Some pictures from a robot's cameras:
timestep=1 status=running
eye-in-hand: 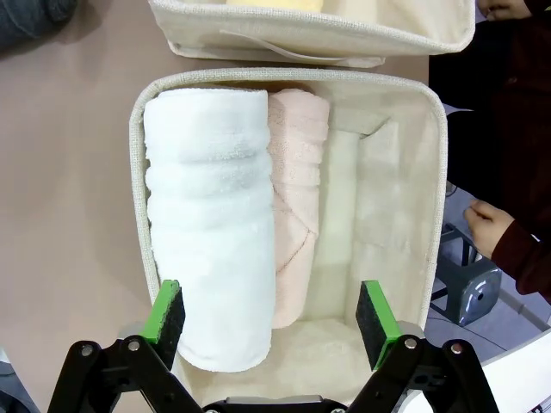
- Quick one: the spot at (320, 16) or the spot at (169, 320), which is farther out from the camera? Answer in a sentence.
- The spot at (320, 16) is deeper.
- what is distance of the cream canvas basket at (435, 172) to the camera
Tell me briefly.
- Around 8.9 inches.
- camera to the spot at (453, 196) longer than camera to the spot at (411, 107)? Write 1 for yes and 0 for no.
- 1
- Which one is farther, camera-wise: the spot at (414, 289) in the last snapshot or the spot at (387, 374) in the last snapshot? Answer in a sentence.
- The more distant is the spot at (414, 289) in the last snapshot.
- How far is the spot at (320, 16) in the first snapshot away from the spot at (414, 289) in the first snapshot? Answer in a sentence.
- The distance is about 9.2 inches.
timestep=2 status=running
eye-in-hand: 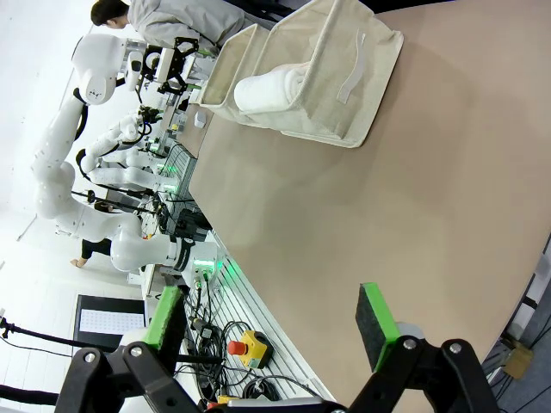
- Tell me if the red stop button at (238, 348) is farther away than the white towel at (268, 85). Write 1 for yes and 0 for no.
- 1
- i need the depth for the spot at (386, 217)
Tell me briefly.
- Close to 15.5 inches.
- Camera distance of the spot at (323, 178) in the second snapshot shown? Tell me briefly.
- 20.7 inches.
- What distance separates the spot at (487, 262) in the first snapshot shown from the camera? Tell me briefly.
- Looks like 41.3 inches.
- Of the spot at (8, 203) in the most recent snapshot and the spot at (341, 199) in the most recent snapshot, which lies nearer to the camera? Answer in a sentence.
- It looks like the spot at (341, 199) in the most recent snapshot is nearer.
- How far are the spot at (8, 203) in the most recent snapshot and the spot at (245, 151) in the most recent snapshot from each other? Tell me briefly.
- 205.5 inches or so.
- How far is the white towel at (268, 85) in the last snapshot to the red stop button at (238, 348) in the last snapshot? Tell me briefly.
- 23.7 inches or so.
